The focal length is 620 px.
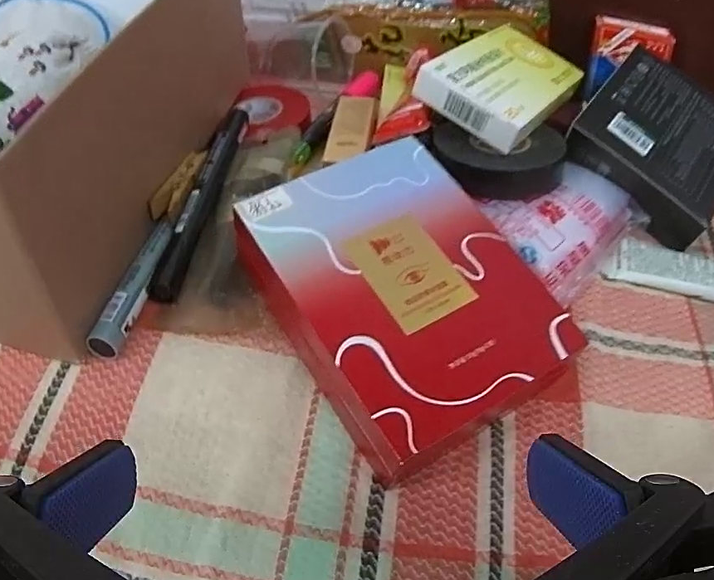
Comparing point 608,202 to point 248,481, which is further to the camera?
point 608,202

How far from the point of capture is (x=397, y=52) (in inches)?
17.60

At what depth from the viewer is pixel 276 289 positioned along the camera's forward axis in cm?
26.6

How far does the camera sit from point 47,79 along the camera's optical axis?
0.281 m

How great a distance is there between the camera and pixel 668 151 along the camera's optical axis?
1.089ft

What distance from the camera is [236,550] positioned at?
223 millimetres

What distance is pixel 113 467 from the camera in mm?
123

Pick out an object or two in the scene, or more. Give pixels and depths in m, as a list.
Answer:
- red gift box (404,285): 0.259 m
- plaid tablecloth (225,397): 0.270 m

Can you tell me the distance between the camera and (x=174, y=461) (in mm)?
246

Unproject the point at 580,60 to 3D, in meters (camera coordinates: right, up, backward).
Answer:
(0.173, 0.176, -0.433)

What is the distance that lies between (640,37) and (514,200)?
197mm

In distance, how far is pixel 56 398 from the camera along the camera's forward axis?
25.9 cm

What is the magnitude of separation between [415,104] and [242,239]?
15.3cm

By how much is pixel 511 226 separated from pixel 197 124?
0.193m

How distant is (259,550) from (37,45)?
277 millimetres

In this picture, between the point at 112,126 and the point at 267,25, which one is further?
the point at 267,25

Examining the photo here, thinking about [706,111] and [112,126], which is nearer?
[112,126]

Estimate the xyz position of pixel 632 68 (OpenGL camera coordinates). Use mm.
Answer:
(179, 143, -356)
